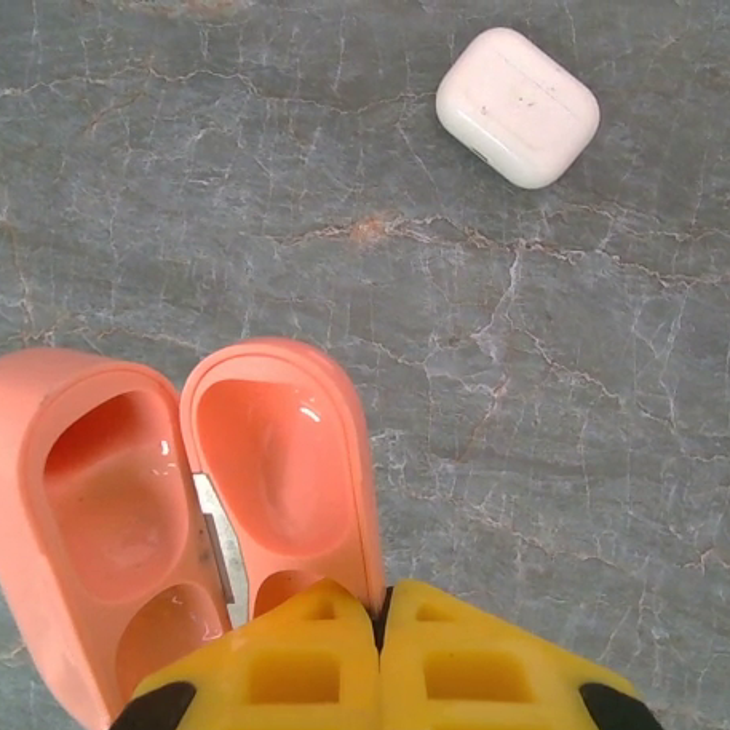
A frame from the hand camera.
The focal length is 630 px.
To place the white case at (511, 104) at the coral-pink charging case at (75, 448), the robot would have to move it horizontally to the left in the image.
Along the image's vertical axis, the white case at (511, 104) is displaced from the coral-pink charging case at (75, 448) in this direction: up.
the depth move for the white case at (511, 104) to reach the coral-pink charging case at (75, 448), relative to the camera, is closer
